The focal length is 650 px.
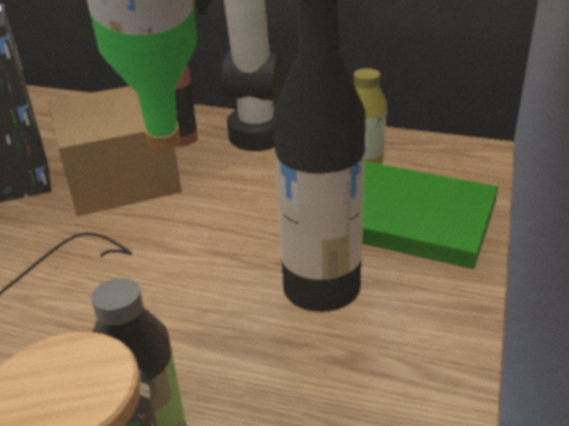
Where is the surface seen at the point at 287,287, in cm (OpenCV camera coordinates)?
(0.4, 6.9, 61.1)

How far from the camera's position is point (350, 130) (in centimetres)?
50.5

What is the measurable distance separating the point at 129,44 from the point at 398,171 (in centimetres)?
38.1

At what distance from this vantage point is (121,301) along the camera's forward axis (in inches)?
16.34

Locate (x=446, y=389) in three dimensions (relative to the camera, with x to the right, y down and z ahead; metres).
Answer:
(0.131, 0.143, 0.524)

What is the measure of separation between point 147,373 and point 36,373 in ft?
0.266

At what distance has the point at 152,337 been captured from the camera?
0.432m

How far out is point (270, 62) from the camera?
31.69 inches

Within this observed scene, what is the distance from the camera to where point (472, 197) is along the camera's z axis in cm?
71.0

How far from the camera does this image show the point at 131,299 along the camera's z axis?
41.6 centimetres

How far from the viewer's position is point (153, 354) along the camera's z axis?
1.416 feet

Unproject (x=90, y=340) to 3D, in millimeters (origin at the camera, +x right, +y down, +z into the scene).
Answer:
(-110, 73, 385)

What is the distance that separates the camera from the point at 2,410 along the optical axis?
0.347 metres

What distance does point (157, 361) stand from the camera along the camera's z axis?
1.425 feet
